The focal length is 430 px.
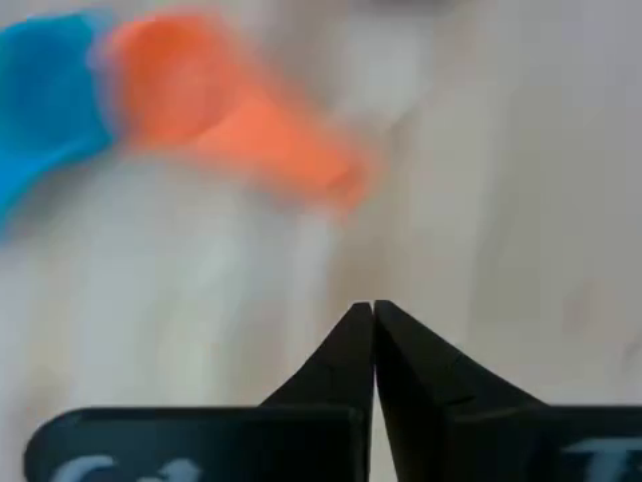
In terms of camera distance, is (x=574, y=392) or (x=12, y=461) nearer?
(x=574, y=392)

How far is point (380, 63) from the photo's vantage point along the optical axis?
0.685 ft

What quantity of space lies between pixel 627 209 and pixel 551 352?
0.07m

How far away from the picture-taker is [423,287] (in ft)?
0.69

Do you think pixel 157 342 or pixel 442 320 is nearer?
pixel 442 320

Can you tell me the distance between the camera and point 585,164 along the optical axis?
0.20 metres

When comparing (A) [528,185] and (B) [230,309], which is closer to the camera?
(A) [528,185]

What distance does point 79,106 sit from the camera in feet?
0.70

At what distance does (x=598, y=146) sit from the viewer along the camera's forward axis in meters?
0.19

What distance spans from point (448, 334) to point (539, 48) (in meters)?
0.14

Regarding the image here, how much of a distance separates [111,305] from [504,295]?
20.3 cm

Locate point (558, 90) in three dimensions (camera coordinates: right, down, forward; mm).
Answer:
(110, -69, 197)

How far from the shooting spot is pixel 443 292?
8.17 inches

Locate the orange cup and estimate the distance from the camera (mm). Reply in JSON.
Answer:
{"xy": [220, 114], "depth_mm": 200}

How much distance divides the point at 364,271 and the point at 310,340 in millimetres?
45

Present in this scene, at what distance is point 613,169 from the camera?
0.19 meters

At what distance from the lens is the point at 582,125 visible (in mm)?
195

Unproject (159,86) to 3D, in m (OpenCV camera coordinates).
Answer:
(-0.075, -0.072, 0.205)

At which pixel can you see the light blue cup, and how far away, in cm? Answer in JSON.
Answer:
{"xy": [26, 127], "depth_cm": 21.2}
